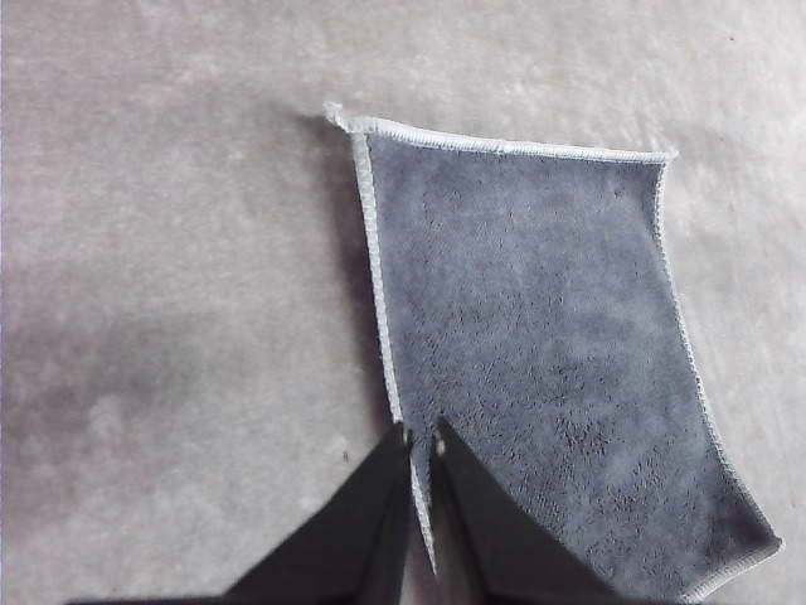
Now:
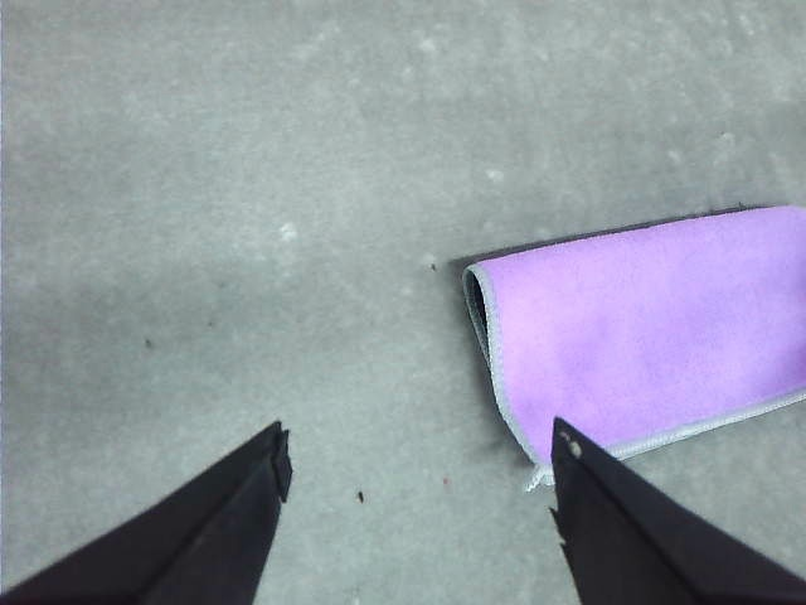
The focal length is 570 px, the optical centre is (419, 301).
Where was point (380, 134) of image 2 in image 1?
[275, 242]
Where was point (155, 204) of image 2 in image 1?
out of view
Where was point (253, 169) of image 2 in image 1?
[42, 294]
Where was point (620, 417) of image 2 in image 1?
out of view
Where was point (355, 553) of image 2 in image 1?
out of view
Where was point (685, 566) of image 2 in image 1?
on the gripper
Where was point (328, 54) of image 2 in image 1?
[196, 105]
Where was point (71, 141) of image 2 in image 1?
out of view
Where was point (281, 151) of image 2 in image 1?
[101, 263]
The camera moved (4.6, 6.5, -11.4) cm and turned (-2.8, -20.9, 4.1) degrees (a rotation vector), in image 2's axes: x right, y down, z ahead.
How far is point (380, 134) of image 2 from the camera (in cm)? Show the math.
Match in image 1: (275, 242)
Lens distortion: small
Corrected for the turn = (275, 242) rotated by (2.8, 20.9, -4.1) degrees = (481, 218)
Disparity in x = 481 - 380 = 101 px
Pixels from centre = 481 - 419 = 62 px
Depth = (focal length * move right - pixels from centre * move ahead) / disparity = (570 * 4.6 - 62 * (-11.4)) / 101 = (2622 - (-706.8)) / 101 = 3328.8 / 101 = 33.0 cm
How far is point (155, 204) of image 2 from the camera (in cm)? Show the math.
Match in image 1: out of view, so can't triangulate
Depth ≈ 29.0 cm
